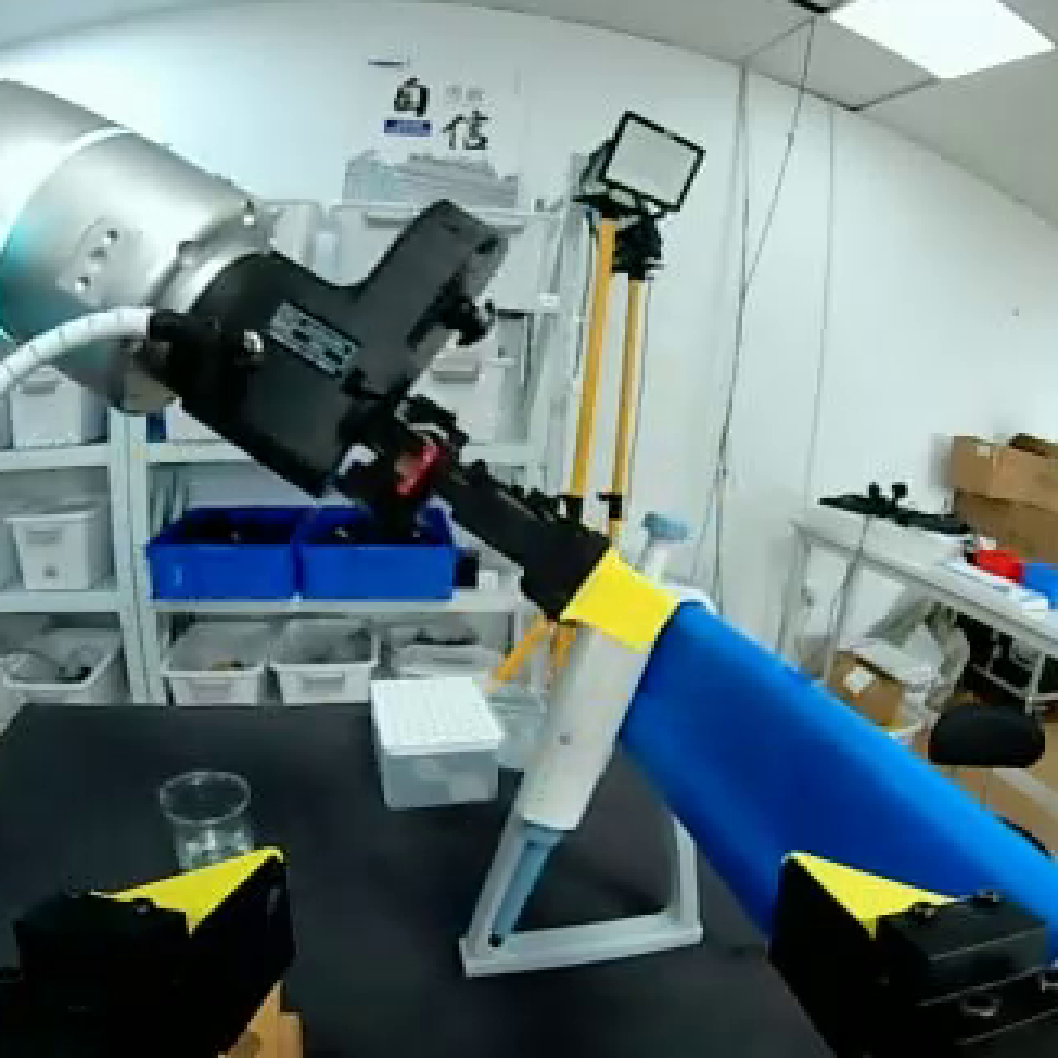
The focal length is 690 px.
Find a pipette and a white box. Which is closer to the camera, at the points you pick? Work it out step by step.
Pipette: at (551, 786), depth ≈ 29.5 cm
White box: at (437, 734), depth ≈ 58.2 cm
Depths: 29.5 < 58.2
Closer to the camera: pipette
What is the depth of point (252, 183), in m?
1.82
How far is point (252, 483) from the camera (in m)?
2.16
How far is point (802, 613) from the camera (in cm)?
281.8
